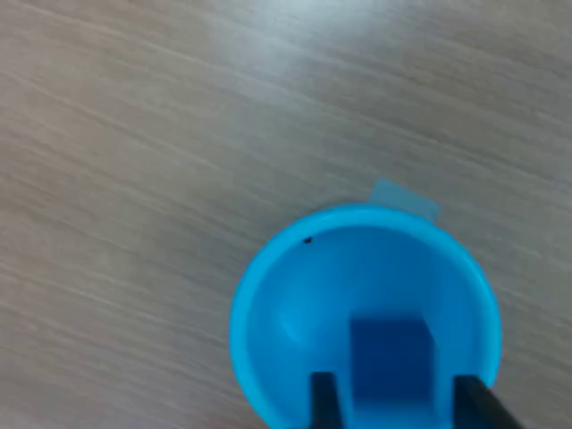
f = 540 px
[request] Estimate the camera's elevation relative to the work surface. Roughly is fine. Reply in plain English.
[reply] It's 11 inches up.
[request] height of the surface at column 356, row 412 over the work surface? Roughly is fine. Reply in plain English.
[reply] It's 2 inches up.
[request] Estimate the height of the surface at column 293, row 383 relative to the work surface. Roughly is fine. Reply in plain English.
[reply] It's 2 inches up.
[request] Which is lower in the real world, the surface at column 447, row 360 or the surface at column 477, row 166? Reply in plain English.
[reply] The surface at column 477, row 166 is lower.
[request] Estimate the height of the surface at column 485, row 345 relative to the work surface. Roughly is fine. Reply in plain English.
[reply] It's 3 inches up.
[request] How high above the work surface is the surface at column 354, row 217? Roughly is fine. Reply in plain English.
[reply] Its height is 3 inches.
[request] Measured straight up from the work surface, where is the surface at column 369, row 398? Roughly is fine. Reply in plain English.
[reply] It's 2 inches up.
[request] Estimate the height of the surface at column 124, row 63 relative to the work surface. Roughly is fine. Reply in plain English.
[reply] It's 0 inches up.
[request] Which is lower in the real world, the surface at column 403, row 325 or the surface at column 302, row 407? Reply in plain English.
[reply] The surface at column 403, row 325 is lower.
